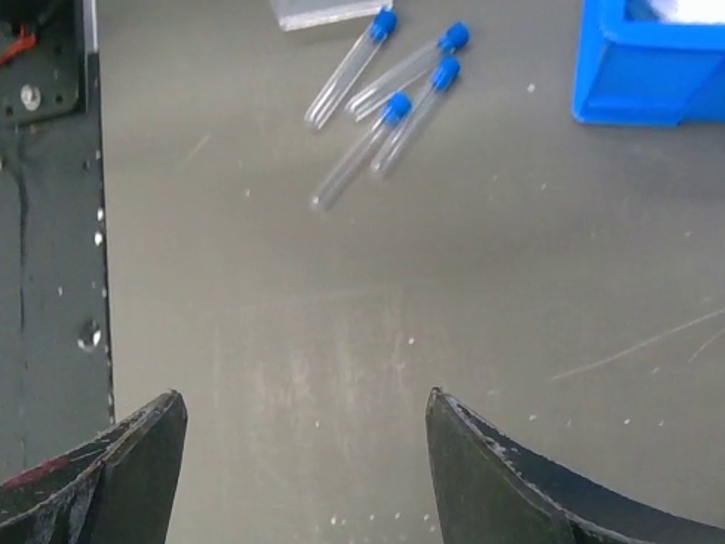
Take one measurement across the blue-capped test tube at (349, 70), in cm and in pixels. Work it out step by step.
True size: about 8.7 cm
Edge pixels: (310, 126), (392, 11)
Size in the image = sqrt((392 - 310)^2 + (126 - 11)^2) = 141 px
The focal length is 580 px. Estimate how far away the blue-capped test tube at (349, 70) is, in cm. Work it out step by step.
Distance = focal length * true size / size in the image = 580 * 8.7 / 141 = 35.8 cm
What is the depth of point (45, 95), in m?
0.411
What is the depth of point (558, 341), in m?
0.321
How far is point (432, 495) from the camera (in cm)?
32.2
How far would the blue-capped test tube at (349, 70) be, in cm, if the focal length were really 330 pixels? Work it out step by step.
Distance = focal length * true size / size in the image = 330 * 8.7 / 141 = 20.4 cm
